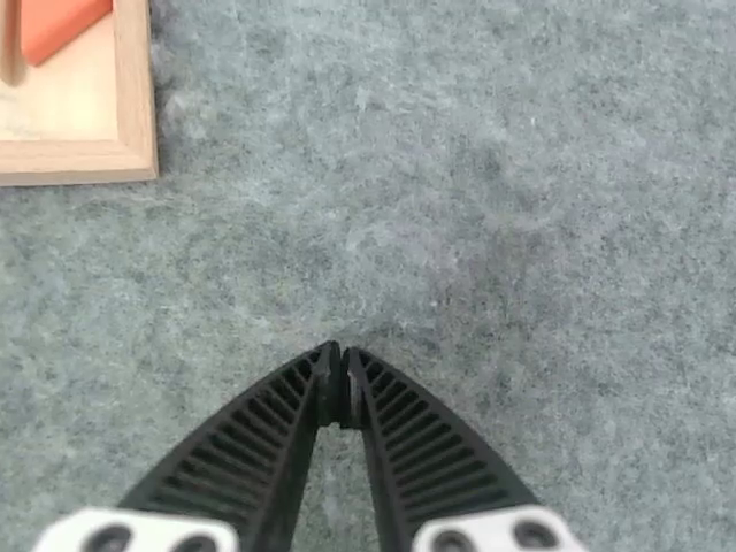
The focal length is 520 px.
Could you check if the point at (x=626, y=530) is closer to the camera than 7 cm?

no

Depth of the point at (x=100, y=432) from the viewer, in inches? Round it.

~5 in

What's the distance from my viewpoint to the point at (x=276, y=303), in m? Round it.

~0.15 m

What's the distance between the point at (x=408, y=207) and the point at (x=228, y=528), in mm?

~118 mm

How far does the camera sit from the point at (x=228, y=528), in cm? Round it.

~7 cm

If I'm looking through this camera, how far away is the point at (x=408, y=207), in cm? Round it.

~17 cm

